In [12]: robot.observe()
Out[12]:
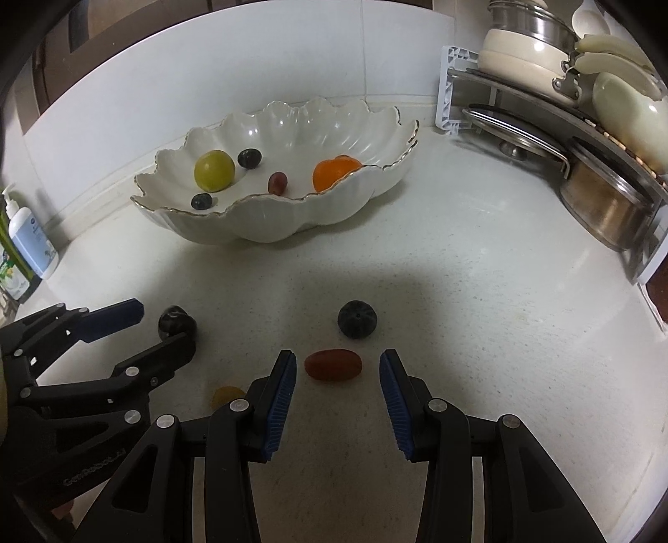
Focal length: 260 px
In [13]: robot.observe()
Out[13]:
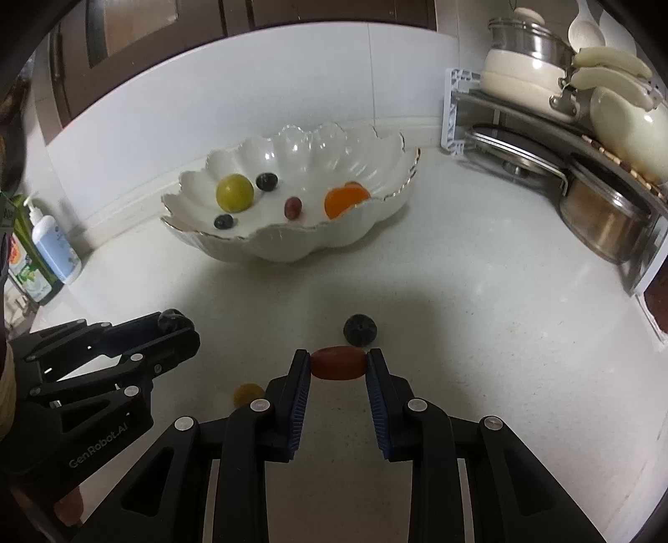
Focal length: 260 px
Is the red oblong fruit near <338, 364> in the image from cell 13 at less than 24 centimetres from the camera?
Yes.
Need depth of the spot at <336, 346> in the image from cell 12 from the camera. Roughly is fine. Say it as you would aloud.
Fifteen centimetres.
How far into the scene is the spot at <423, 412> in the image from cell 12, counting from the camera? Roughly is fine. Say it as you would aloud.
Seven centimetres.
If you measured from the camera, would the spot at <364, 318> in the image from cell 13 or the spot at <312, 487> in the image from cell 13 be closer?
The spot at <312, 487> in the image from cell 13.
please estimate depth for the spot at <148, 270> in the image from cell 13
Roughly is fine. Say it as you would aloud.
Twenty-six centimetres.
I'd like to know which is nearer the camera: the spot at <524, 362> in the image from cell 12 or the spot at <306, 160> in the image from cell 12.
The spot at <524, 362> in the image from cell 12.
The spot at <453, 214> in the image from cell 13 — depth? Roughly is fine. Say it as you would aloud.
Twenty-seven centimetres.
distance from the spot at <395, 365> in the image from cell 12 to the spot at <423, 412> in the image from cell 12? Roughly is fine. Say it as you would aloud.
Three centimetres.
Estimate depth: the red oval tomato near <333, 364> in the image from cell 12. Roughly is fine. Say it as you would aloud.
Thirteen centimetres.
